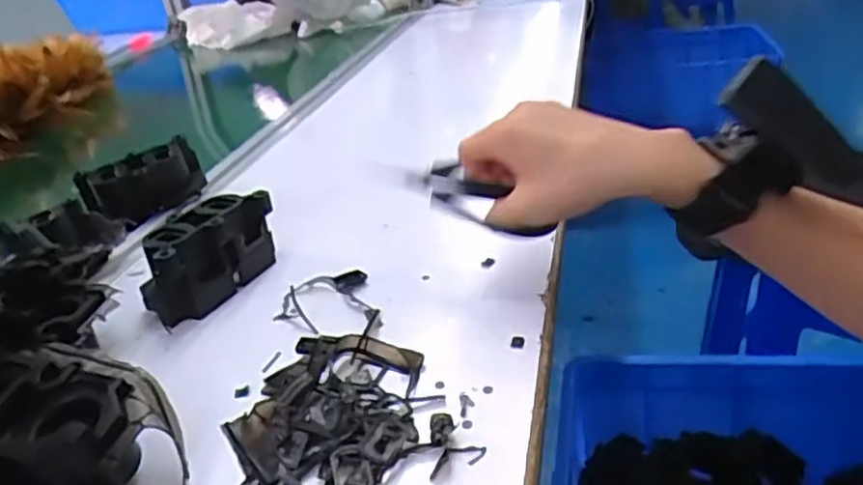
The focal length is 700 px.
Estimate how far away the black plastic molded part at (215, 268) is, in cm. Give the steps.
Endpoints: (142, 297), (272, 204)
Real size ~ 10.2 cm
Size in pixels = sqrt((272 - 142)**2 + (297 - 204)**2) = 160 px
Depth = focal length * real size / size in pixels = 700 * 10.2 / 160 = 44.6 cm
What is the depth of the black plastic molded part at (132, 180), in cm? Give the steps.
Endpoints: (85, 205), (199, 163)
Real size ~ 10.2 cm
Size in pixels = sqrt((199 - 85)**2 + (205 - 163)**2) = 121 px
Depth = focal length * real size / size in pixels = 700 * 10.2 / 121 = 59.0 cm
